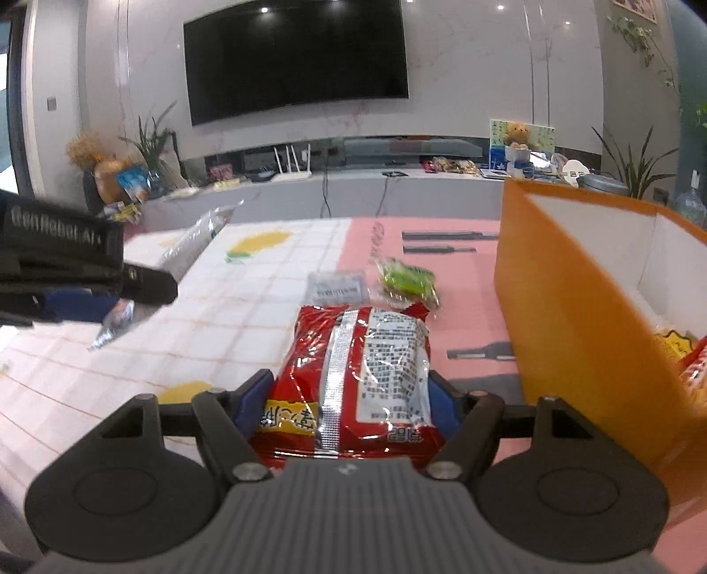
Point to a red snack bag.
column 354, row 380
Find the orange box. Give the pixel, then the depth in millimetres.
column 575, row 318, 131 millimetres
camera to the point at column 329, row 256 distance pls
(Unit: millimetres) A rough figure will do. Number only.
418
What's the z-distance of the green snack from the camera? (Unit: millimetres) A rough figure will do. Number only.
275
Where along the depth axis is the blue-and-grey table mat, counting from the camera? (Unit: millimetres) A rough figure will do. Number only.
no blue-and-grey table mat visible
